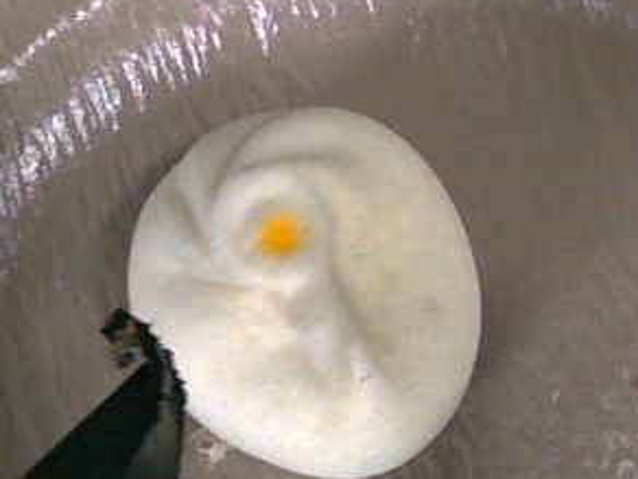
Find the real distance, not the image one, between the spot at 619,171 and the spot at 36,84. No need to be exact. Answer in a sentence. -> The distance of the spot at 619,171 from the spot at 36,84 is about 105 mm.
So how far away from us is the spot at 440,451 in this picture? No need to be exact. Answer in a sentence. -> Seen from the camera, the spot at 440,451 lies at a depth of 139 mm.
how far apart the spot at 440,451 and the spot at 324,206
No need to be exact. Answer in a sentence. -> The direct distance between the spot at 440,451 and the spot at 324,206 works out to 43 mm.
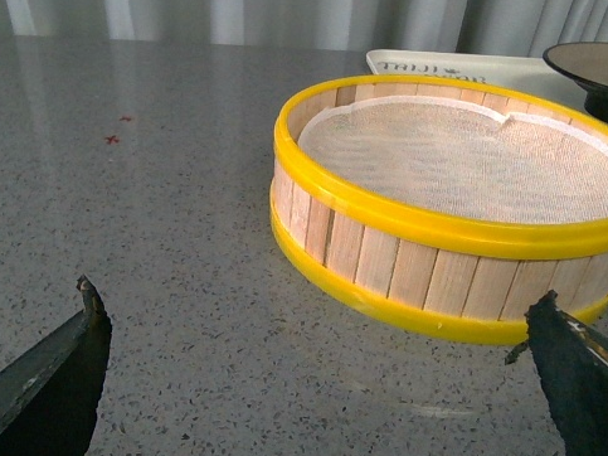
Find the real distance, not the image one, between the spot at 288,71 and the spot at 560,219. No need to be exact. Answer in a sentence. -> The distance of the spot at 288,71 from the spot at 560,219 is about 437 mm.
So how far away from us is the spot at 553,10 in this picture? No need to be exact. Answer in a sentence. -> Seen from the camera, the spot at 553,10 lies at a depth of 685 mm.
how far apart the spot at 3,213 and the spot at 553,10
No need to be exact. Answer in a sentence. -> The direct distance between the spot at 3,213 and the spot at 553,10 works out to 707 mm.
